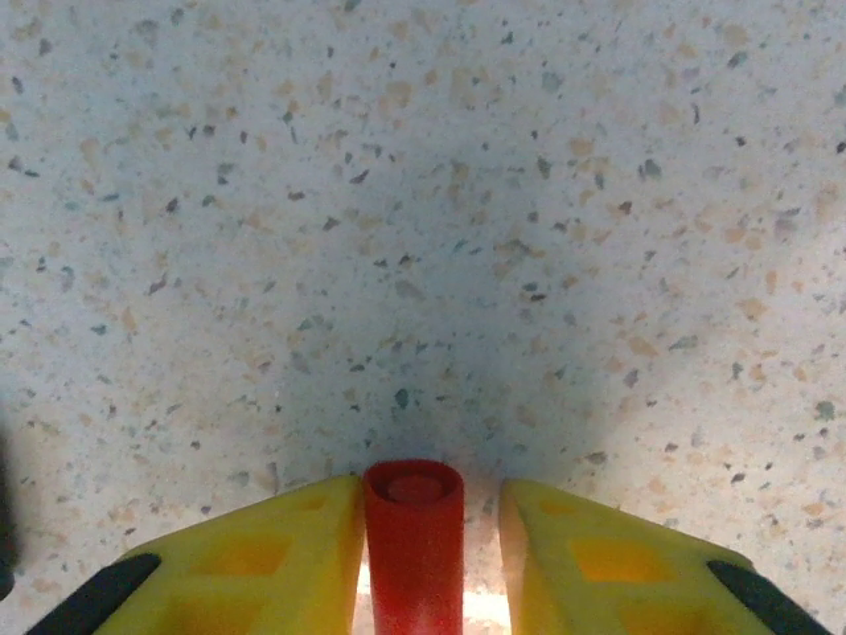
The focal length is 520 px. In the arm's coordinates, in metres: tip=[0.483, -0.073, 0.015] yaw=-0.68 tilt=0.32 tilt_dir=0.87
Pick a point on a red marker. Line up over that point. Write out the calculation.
Red marker: pixel (413, 496)
Where the gripper would land: (430, 506)
Offset right in the image ≈ -0.003 m
Offset up in the image ≈ 0.005 m
Image right, in the arm's axes = (cos(yaw), sin(yaw)) = (cos(-0.68), sin(-0.68)) = (0.778, -0.629)
Image up, in the arm's axes = (-sin(yaw), cos(yaw)) = (0.629, 0.778)
Move = offset right · image right + offset up · image up = -0.003 · (0.778, -0.629) + 0.005 · (0.629, 0.778) = (0.001, 0.006) m
Goal = tip + move = (0.483, -0.073) + (0.001, 0.006) = (0.484, -0.067) m
Distance to move = √(0.001² + 0.006²) = 0.006 m
Lined up before the move (within 0.02 m)? 0.006 < 0.02, so yes
